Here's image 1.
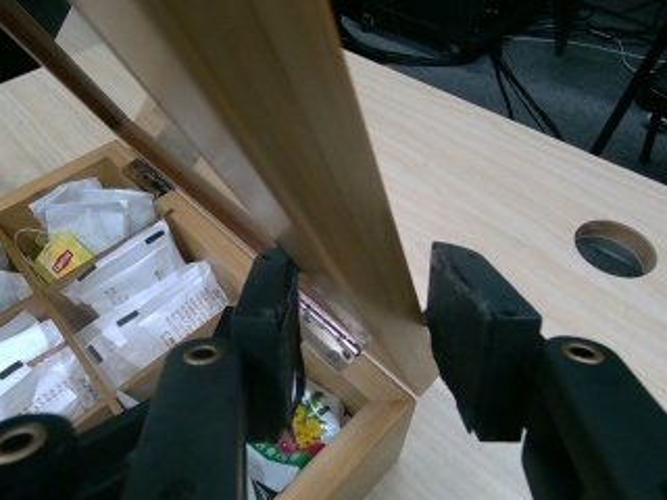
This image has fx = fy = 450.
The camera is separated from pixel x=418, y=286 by 29 cm.
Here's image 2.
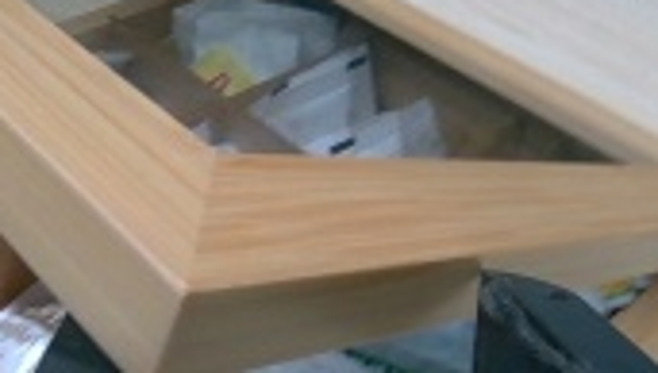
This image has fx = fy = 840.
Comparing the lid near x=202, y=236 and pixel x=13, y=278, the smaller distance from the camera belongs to the lid near x=202, y=236.
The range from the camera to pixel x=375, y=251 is 9 cm.
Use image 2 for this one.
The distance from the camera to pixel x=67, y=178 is 8 cm.
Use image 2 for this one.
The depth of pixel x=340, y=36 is 33 cm.
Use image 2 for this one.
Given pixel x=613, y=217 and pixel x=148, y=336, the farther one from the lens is pixel x=613, y=217.
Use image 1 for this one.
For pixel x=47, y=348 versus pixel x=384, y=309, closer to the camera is pixel x=384, y=309.
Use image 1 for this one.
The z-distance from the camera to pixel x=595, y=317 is 27 cm.
